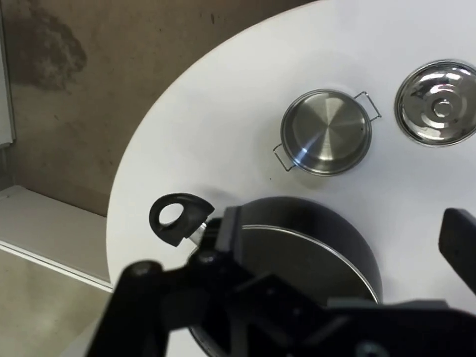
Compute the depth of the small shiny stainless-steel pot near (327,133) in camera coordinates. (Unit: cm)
43.8 cm.

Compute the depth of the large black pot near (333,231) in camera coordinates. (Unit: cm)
41.3 cm.

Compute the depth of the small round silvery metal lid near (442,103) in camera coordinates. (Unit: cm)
39.6 cm.

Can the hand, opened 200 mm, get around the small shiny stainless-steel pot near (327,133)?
Yes.

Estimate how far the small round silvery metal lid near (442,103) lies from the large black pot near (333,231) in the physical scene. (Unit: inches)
7.3 in.

